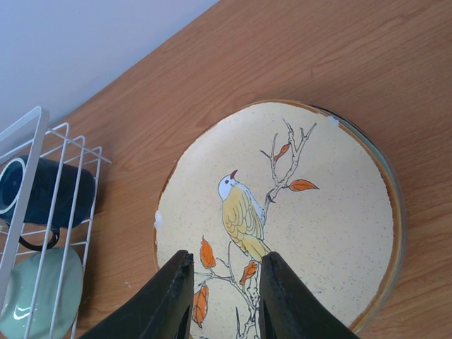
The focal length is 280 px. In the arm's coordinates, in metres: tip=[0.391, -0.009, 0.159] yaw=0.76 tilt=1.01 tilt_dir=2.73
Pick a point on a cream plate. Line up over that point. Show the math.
Cream plate: at (282, 212)
Where the gripper would land: (319, 274)
Error right in the image ≈ -0.022 m
Error up in the image ≈ 0.046 m
Image right, in the arm's axes = (cos(yaw), sin(yaw)) = (cos(0.76), sin(0.76)) = (0.725, 0.689)
Image up, in the arm's axes = (-sin(yaw), cos(yaw)) = (-0.689, 0.725)
Move = error right × image right + error up × image up = -0.022 × (0.725, 0.689) + 0.046 × (-0.689, 0.725) = (-0.048, 0.018) m
Target = tip + move = (0.391, -0.009) + (-0.048, 0.018) = (0.343, 0.009) m
Length of the move = √((-0.048)² + 0.018²) = 0.051 m
Already lined up (within 0.02 m)? 0.051 ≥ 0.02, so no
